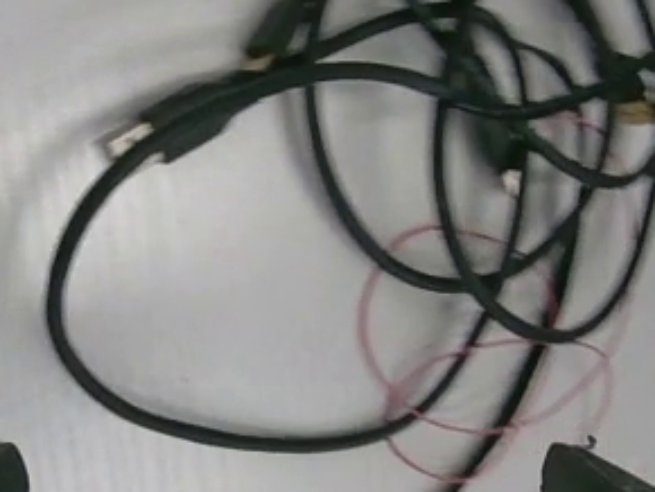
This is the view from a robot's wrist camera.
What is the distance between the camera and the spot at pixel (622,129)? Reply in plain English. Maybe 0.364 metres.
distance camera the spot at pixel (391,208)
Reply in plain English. 0.309 metres or so.
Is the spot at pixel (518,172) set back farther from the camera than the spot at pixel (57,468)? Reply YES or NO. YES
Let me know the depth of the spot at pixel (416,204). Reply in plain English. It's about 0.314 metres away.
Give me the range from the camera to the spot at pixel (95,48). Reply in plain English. I'd say 0.253 metres.
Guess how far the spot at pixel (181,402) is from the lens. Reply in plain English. 0.272 metres, roughly.
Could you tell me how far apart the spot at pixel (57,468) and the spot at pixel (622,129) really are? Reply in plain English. ~0.251 metres
